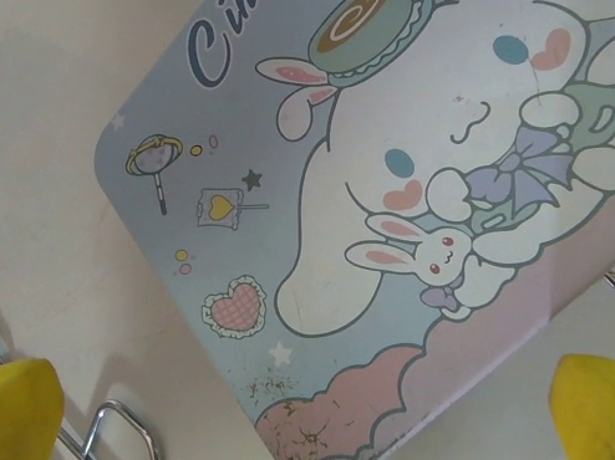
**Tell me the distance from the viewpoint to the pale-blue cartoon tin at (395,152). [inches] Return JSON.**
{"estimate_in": 4.6}

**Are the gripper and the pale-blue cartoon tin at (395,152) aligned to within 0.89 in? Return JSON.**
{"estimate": false}

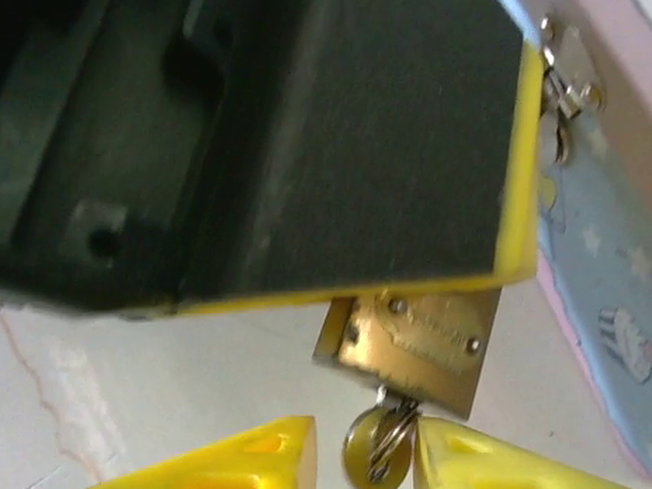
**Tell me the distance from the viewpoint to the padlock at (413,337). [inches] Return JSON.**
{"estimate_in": 3.4}

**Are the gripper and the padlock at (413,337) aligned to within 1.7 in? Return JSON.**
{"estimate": true}

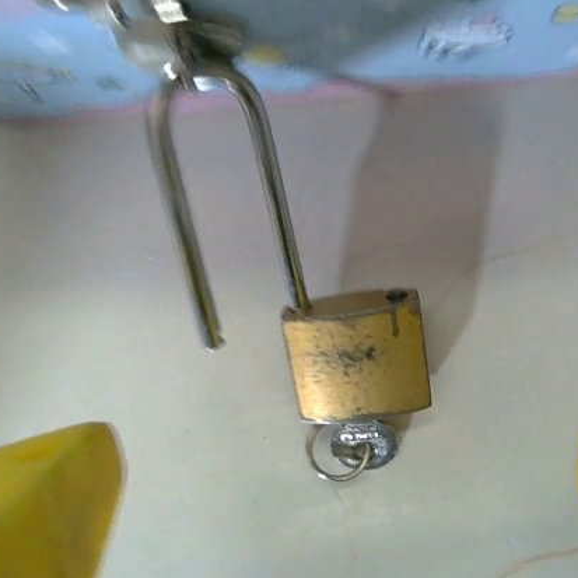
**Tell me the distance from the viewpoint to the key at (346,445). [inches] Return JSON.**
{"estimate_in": 5.2}

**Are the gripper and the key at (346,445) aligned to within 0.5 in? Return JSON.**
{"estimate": false}

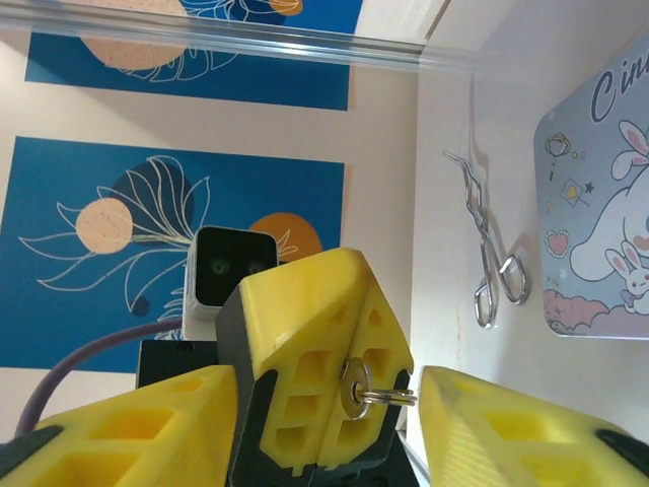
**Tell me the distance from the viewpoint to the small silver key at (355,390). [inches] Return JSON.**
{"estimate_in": 4.2}

